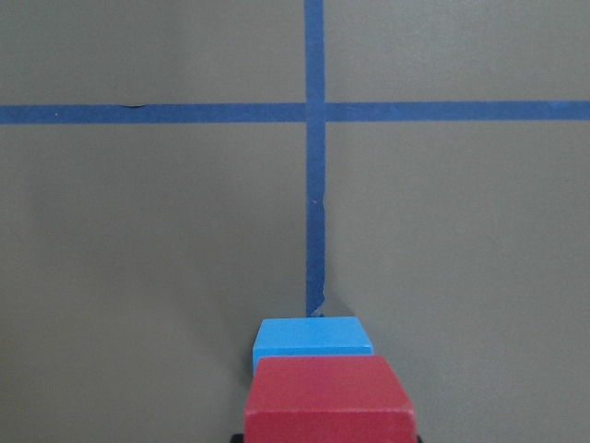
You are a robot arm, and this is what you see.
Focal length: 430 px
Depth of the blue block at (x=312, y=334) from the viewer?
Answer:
19.4 centimeters
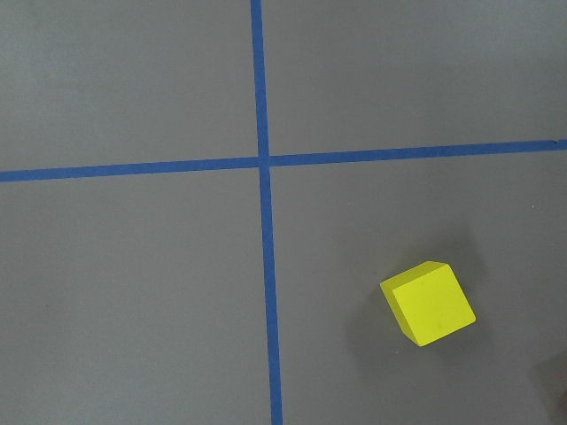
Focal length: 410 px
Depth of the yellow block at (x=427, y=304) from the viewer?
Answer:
31.8 centimeters
